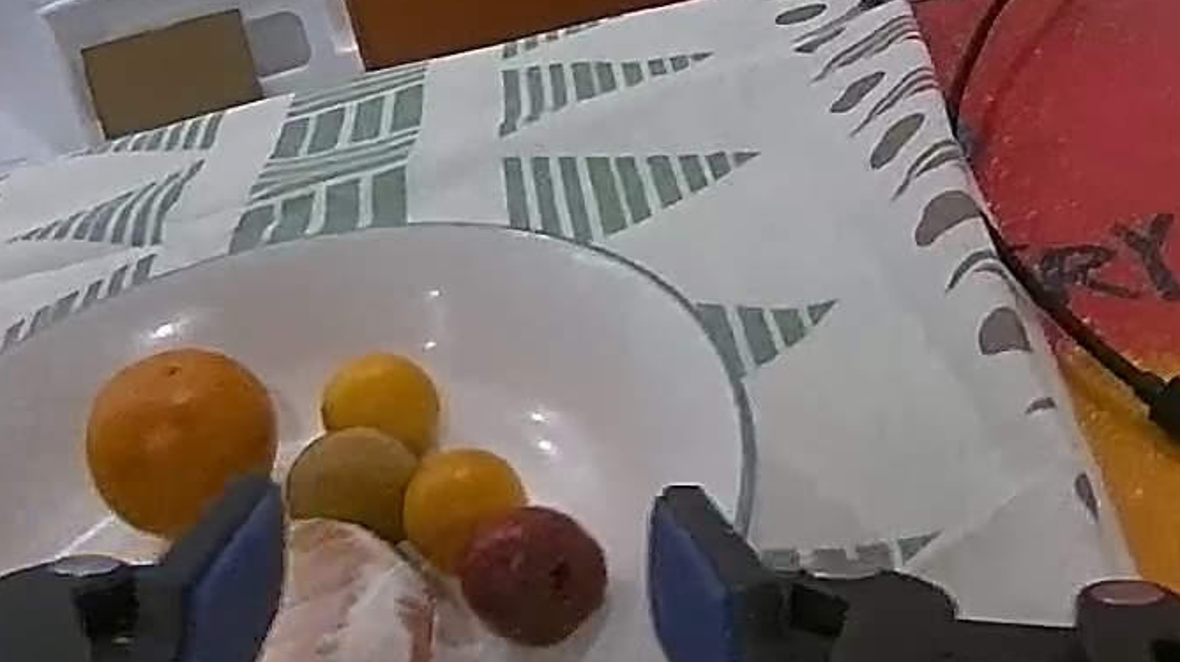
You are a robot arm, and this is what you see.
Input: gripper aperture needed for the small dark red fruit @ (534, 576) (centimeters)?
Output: 2.4 centimeters, roughly.
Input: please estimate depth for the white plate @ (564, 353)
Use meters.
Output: 0.263 meters, roughly.
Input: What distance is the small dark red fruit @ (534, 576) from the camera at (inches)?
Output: Close to 8.4 inches.
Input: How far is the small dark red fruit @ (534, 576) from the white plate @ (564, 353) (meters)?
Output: They're about 0.060 meters apart.
